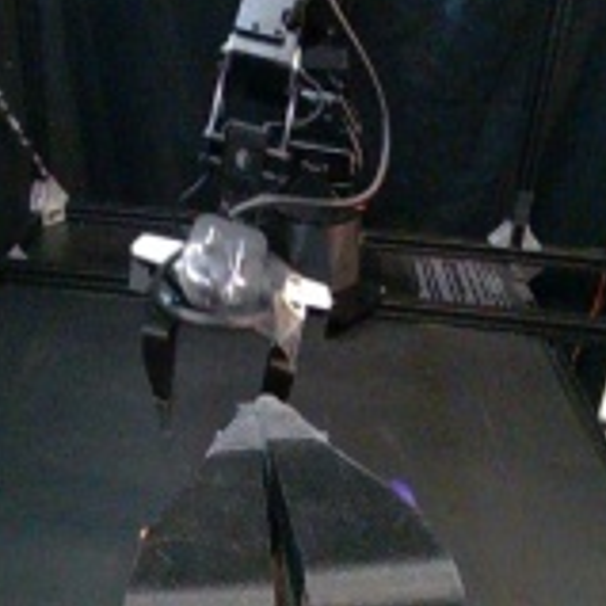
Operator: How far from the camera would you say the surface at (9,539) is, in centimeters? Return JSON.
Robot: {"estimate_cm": 48.8}
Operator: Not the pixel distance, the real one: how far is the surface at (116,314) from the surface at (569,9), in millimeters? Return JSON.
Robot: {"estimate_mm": 717}
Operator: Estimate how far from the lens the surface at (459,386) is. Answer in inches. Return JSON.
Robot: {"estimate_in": 27.2}
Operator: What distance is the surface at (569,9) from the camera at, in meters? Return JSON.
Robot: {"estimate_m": 0.893}
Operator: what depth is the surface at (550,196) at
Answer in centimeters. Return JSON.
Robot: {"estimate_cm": 101.2}
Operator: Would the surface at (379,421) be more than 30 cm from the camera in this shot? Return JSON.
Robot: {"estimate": true}
